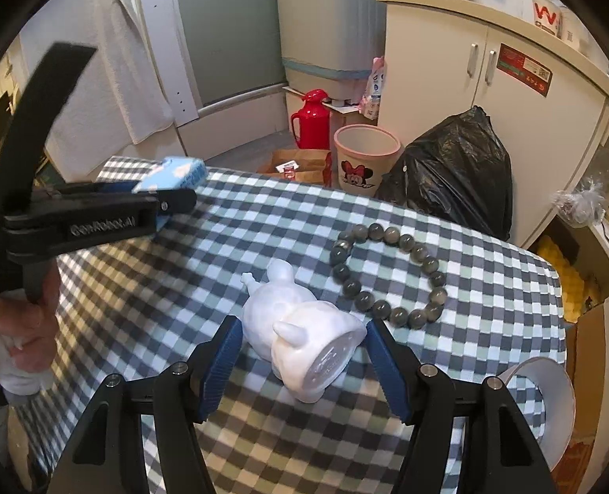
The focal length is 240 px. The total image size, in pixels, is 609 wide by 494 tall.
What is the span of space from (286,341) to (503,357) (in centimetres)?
14.7

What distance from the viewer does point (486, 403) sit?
0.045 m

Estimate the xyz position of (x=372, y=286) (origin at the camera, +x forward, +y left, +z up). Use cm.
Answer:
(15.3, -4.4, -2.5)

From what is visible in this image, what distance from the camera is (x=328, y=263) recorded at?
16.4cm

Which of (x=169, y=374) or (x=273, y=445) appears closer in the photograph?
(x=169, y=374)

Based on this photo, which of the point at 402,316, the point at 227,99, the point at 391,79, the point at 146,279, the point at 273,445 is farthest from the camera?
the point at 227,99

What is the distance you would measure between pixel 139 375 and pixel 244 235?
0.428ft

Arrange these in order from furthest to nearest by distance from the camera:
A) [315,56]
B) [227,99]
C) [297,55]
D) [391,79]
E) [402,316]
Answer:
[227,99] → [297,55] → [315,56] → [391,79] → [402,316]

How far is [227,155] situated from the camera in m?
1.197

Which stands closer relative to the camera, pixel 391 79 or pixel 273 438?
pixel 273 438

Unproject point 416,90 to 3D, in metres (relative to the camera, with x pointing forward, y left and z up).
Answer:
(0.601, -0.356, 0.507)

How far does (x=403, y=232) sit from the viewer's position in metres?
0.173

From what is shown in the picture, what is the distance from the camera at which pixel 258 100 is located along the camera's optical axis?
1.097 metres

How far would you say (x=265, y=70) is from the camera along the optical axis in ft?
3.258

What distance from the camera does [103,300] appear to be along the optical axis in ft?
0.491

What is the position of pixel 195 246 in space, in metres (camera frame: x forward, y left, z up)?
(0.179, 0.086, 0.001)

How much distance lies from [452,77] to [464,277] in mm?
668

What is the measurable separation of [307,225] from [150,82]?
1069 mm

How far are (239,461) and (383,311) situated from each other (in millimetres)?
124

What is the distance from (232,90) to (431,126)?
3.068 ft

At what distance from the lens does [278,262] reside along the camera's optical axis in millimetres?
148

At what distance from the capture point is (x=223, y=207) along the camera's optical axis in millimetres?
203

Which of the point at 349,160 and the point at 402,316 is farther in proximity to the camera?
the point at 349,160
